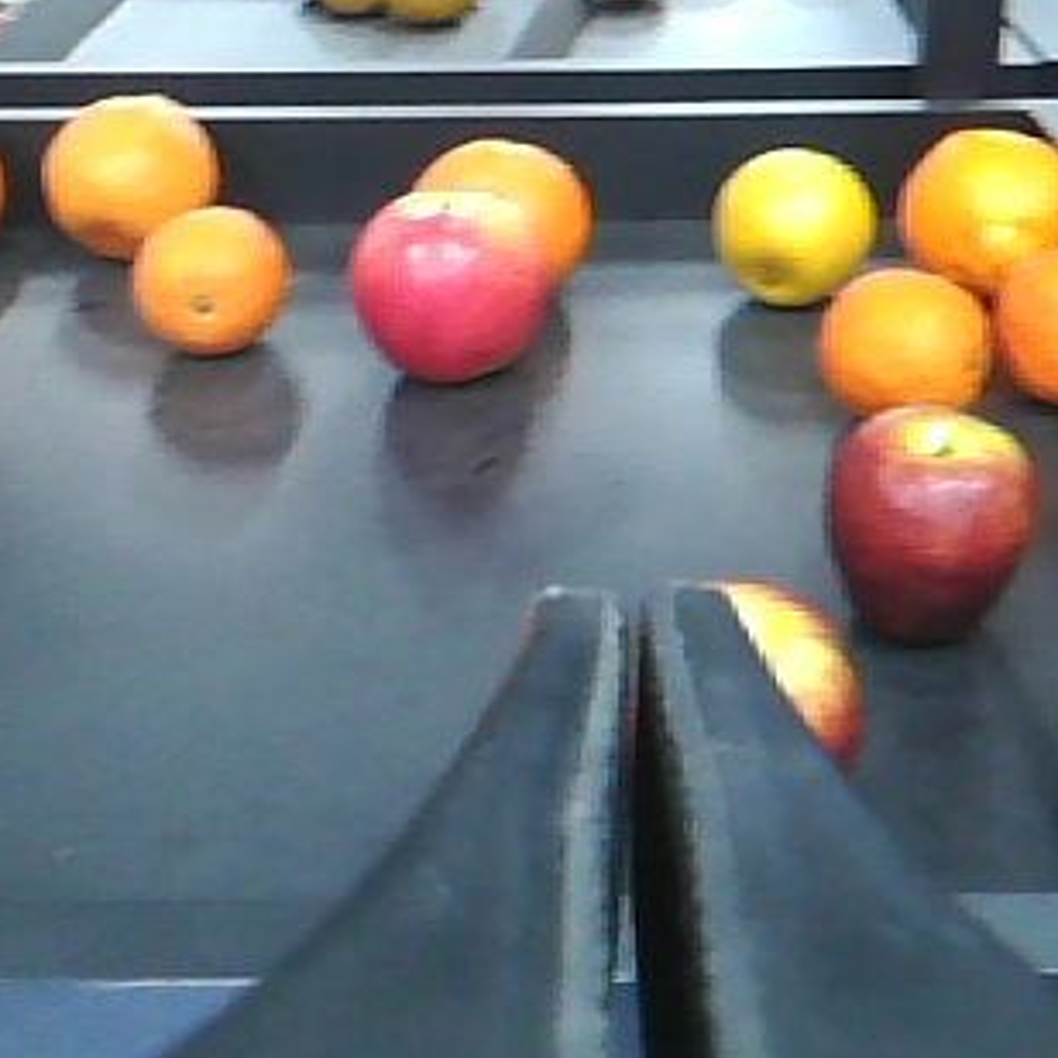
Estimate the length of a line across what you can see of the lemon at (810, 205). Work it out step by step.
True size ≈ 8.3 cm
Opposite edges: (738, 278), (850, 166)
Size in the image = √((850 − 738)² + (278 − 166)²) = 158 px
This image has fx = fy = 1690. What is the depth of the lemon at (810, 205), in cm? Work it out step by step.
Distance from the camera = focal length × true size / size in the image = 1690 × 8.3 / 158 = 88.8 cm
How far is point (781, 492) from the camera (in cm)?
69.7
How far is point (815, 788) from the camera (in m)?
0.077
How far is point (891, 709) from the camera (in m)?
0.568
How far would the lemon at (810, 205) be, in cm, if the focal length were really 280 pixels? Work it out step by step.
Distance from the camera = focal length × true size / size in the image = 280 × 8.3 / 158 = 14.7 cm
